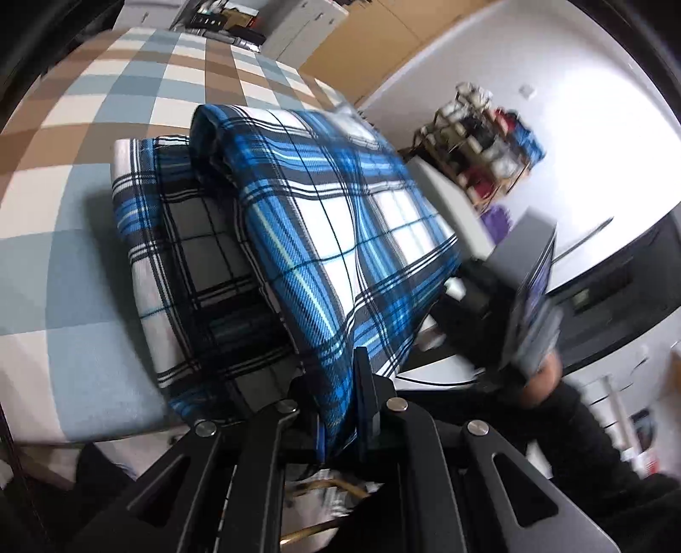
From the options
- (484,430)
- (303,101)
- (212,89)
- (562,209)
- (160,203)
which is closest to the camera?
(484,430)

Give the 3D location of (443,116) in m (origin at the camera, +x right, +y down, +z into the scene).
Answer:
(0.615, -1.018, 1.254)

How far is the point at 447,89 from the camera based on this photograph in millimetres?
1437

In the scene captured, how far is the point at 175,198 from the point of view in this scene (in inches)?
4.50

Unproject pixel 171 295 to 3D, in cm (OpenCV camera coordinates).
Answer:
(-8.0, 0.4, 10.9)

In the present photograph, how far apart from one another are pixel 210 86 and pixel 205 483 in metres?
0.451

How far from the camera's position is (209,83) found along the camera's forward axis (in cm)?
27.9

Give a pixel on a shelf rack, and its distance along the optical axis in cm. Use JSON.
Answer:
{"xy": [480, 144], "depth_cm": 114.6}

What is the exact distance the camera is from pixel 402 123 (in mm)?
1739

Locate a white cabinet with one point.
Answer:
(451, 203)

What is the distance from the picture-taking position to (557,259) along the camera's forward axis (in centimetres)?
114.3

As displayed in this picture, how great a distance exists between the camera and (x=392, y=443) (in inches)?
2.78

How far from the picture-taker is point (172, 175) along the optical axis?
116 mm

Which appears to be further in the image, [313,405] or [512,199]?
[512,199]

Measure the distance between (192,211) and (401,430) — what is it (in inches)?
5.29

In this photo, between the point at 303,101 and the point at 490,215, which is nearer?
the point at 303,101

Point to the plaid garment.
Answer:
[323, 238]

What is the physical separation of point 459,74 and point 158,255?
2.217m

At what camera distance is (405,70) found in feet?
5.312

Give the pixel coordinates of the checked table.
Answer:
(76,238)

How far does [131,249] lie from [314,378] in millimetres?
105
